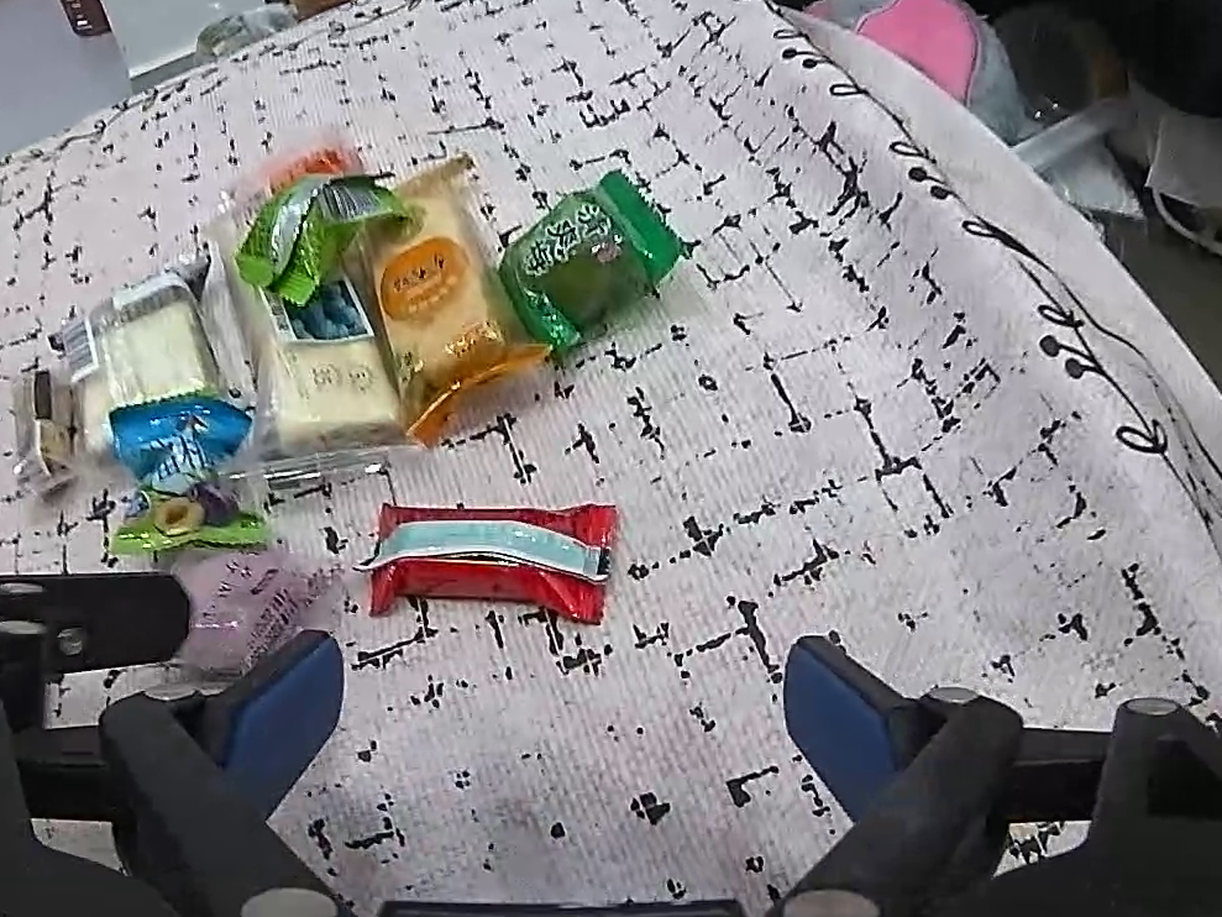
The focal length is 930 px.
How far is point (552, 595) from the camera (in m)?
0.24
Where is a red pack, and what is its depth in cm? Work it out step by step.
Position in the image: (505, 556)
Edges: (375, 555), (611, 564)
Span in pixels = √((611 - 375)² + (564 - 555)²) = 236 px
Real span ≈ 6.4 cm
Distance = focal length · real span / span in pixels = 930 · 6.4 / 236 = 25.2 cm
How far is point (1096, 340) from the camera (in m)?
0.22
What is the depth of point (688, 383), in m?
0.27
